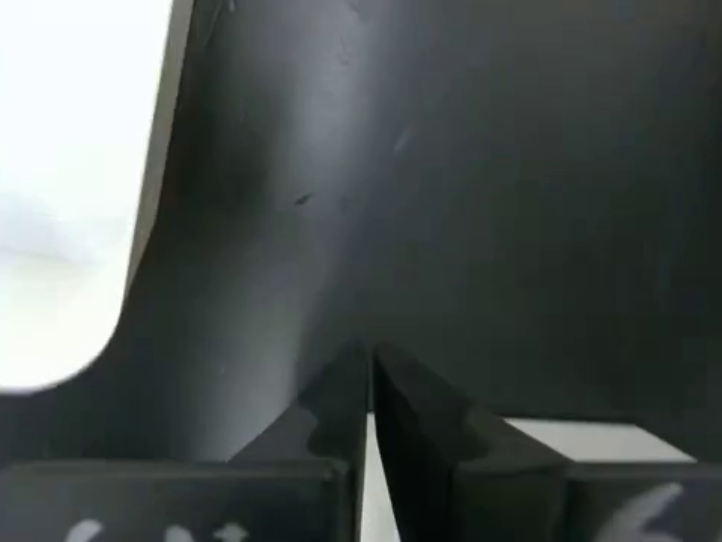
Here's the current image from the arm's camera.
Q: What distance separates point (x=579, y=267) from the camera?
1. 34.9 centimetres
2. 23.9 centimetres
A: 2
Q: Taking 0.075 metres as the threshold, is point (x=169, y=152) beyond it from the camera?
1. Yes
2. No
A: 1
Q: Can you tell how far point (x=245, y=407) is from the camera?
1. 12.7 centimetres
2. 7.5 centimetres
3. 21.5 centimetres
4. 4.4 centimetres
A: 3
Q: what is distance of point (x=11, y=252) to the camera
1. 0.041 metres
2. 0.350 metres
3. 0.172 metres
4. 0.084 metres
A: 3
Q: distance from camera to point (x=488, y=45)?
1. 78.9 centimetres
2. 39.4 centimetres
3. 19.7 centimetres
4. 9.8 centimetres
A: 3
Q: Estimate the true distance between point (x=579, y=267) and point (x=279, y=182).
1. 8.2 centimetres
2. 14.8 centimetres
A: 2
